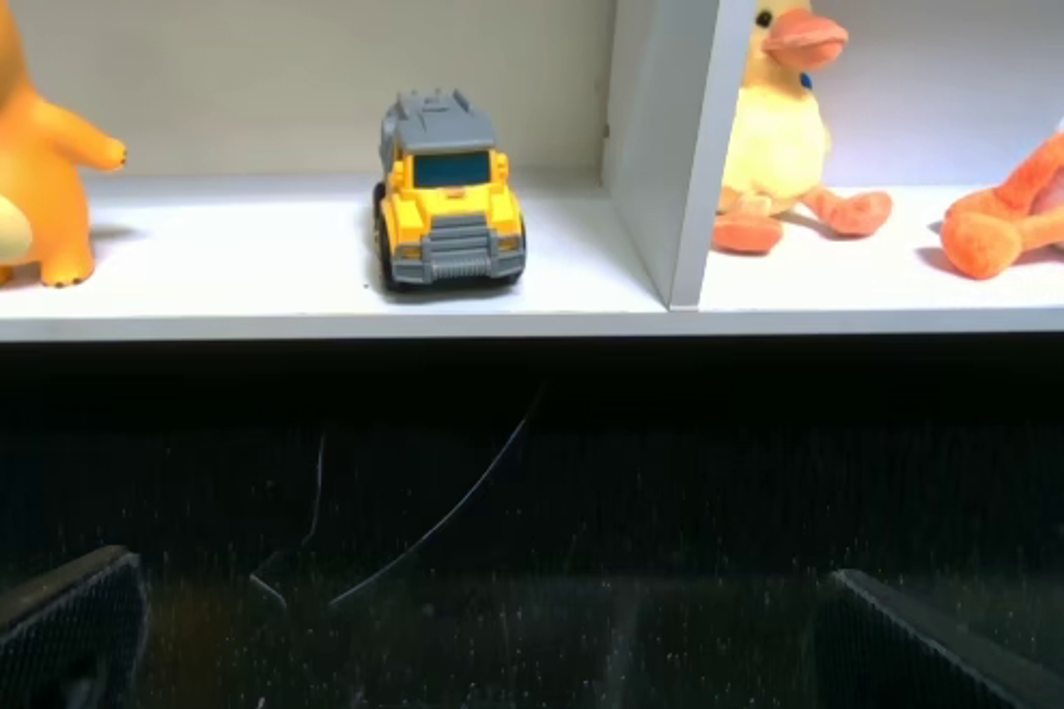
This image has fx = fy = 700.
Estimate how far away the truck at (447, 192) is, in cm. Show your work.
True size ~ 8.5 cm
Opposite edges: (442, 90), (453, 280)
Apparent size = sqrt((453 - 442)**2 + (280 - 90)**2) = 190 px
Depth = focal length * true size / apparent size = 700 * 8.5 / 190 = 31.3 cm
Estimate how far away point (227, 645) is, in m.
0.269
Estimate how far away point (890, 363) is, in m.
0.425
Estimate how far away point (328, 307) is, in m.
0.302
